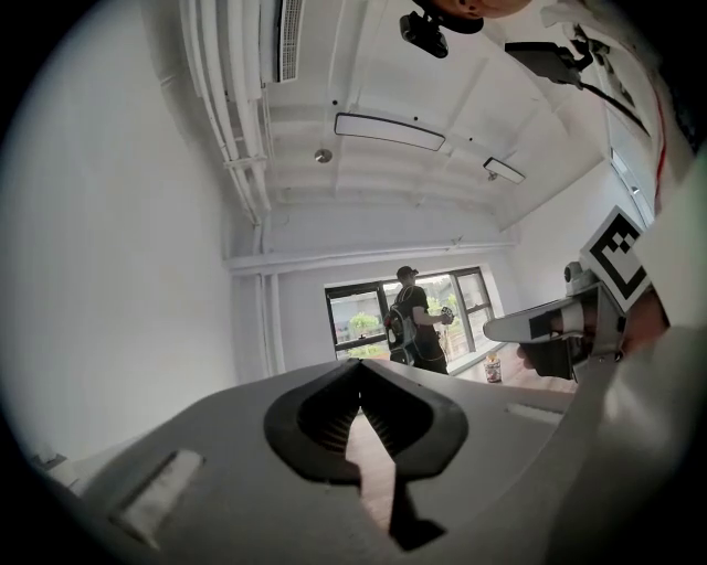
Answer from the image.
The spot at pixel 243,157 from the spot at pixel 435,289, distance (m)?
My estimate is 3.35 metres.
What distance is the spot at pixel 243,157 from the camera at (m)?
I'd say 1.17 metres.
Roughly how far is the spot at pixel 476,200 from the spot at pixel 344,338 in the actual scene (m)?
That's roughly 4.02 metres.
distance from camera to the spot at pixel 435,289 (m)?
Maybe 2.92 metres.
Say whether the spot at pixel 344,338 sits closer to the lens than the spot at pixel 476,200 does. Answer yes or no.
Yes
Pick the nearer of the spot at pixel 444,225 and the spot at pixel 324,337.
It's the spot at pixel 324,337.
